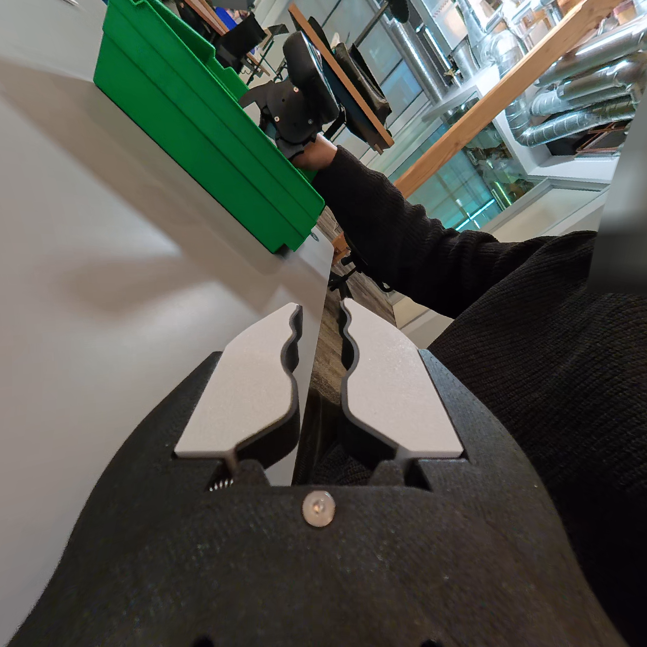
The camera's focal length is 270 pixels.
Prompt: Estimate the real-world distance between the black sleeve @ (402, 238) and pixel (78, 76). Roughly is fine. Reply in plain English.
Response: approx 447mm

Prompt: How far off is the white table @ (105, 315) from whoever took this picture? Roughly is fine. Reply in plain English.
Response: It's roughly 159mm from the lens.

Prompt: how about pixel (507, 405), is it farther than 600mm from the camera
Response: No.

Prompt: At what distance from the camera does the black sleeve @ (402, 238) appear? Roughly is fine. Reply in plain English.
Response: Depth: 464mm.

